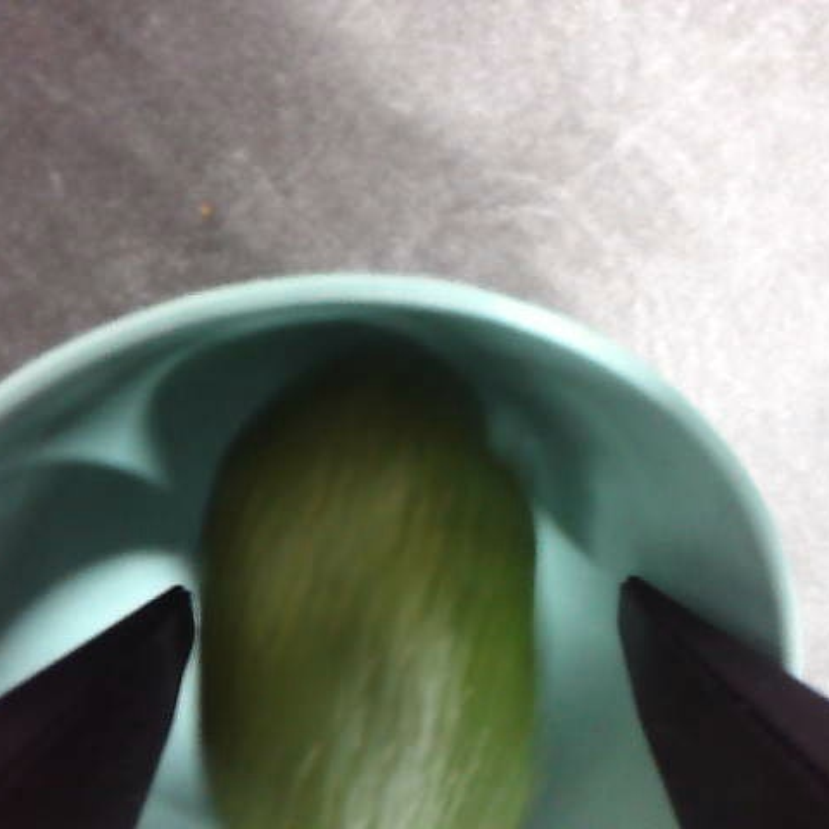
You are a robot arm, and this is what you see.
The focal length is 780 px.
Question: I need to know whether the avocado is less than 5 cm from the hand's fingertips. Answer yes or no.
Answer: yes

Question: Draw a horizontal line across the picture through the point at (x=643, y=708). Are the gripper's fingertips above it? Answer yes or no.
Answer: yes

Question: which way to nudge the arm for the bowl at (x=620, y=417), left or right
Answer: right

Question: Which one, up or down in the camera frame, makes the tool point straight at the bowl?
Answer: up

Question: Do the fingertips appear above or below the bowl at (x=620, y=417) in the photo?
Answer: below

